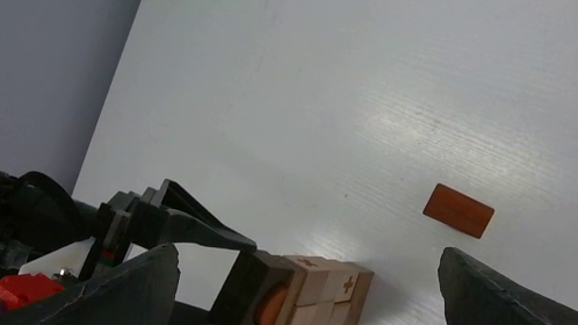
Prompt: Right or left: which way to slide the gripper toward the tan block @ (303,316)?
Response: left

Prompt: Ignoring left-right and up-down, how far ahead of the fingers along the gripper's axis is the tan block @ (303,316), in cm?
Response: 8.0 centimeters

